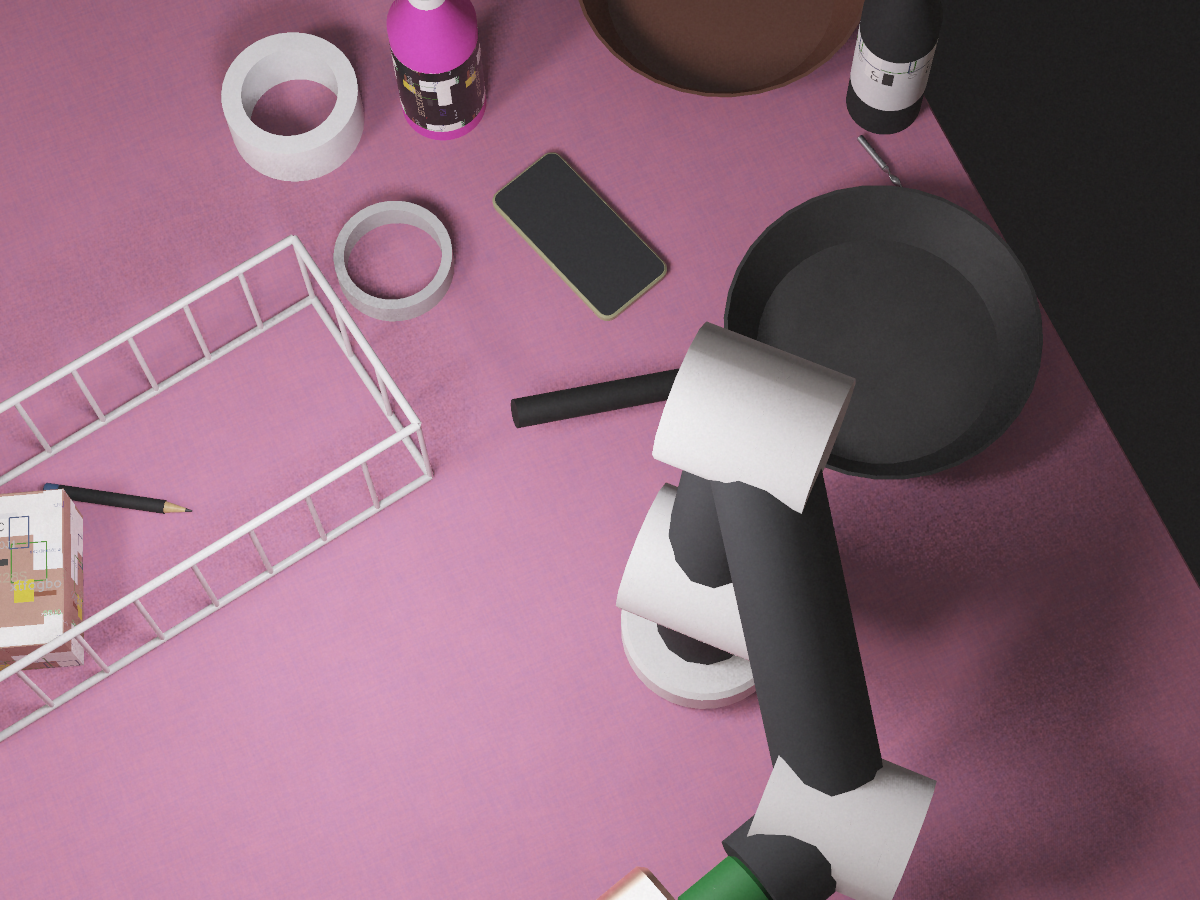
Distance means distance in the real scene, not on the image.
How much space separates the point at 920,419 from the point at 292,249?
507 millimetres

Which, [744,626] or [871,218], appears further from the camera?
[871,218]

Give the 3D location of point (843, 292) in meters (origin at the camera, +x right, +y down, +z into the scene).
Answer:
(0.189, -0.122, 1.787)

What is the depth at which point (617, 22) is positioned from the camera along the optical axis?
1869mm

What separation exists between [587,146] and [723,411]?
0.498 meters

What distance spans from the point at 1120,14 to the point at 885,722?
1.356 m

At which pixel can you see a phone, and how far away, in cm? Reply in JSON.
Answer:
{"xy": [579, 236], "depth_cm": 180.1}

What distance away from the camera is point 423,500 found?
1.738 metres

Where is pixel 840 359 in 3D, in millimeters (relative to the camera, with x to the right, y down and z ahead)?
(185, -69, 1768)

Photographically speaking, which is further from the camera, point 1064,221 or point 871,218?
point 1064,221

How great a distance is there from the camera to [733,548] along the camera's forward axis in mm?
1439

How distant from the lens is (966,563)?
67.58 inches

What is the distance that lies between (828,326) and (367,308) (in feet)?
1.167

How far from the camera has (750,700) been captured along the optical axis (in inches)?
66.27

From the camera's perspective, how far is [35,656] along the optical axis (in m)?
1.579

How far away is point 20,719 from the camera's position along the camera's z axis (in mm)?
1684

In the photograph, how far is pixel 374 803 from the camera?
166.1 cm

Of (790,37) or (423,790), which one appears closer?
(423,790)
